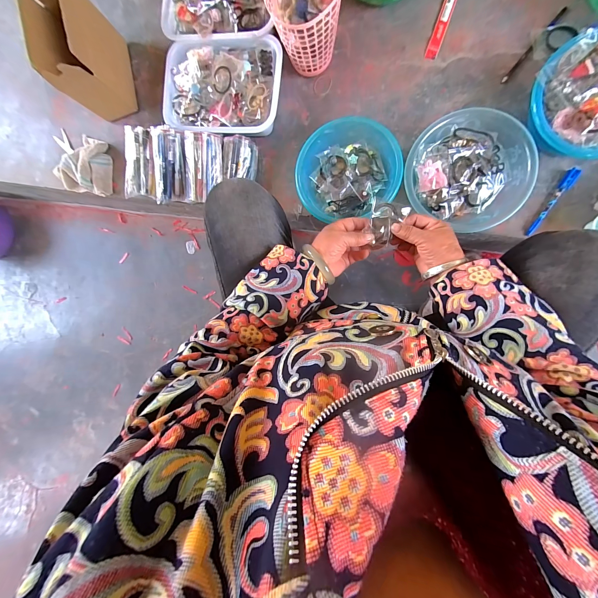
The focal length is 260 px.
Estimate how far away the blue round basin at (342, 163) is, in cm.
59.7
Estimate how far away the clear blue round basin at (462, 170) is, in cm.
55.8
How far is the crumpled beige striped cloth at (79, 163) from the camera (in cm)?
73.0
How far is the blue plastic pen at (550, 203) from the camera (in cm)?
55.6
